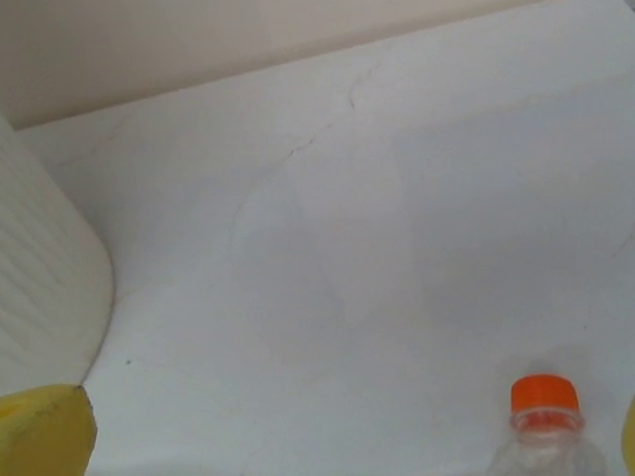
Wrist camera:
Input: How far in the gripper's pointing direction does the orange cap lie beyond the fingertips? No need to be exact.
Output: Something like 12 cm.
Input: State whether the orange cap appears left or right of the gripper.
Output: right
